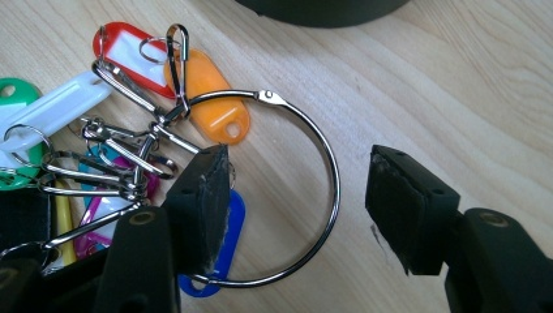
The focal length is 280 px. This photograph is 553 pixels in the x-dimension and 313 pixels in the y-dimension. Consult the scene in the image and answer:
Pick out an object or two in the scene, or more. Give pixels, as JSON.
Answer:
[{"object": "blue tag", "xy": [227, 240]}]

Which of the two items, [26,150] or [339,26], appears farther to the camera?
[339,26]

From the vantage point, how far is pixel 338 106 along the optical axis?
137 millimetres

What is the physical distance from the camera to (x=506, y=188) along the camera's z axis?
0.476 feet

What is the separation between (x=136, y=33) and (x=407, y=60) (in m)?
0.129

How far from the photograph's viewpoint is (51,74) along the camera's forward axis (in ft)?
0.397

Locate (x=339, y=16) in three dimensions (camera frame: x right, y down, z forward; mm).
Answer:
(29, -64, 128)

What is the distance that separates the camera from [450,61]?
146 millimetres

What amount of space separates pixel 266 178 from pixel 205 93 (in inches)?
1.82

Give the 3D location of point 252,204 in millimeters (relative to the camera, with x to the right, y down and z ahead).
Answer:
(-10, 21, 128)

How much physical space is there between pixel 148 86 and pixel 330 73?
0.084m

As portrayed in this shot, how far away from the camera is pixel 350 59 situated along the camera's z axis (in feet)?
0.457

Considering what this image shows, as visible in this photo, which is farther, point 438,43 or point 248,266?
point 438,43

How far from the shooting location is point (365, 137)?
137 mm

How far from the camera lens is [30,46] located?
12.1cm

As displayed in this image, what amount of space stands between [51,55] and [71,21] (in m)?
0.017

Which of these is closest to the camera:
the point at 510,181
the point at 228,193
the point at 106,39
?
the point at 228,193

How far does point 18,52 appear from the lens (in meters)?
0.120
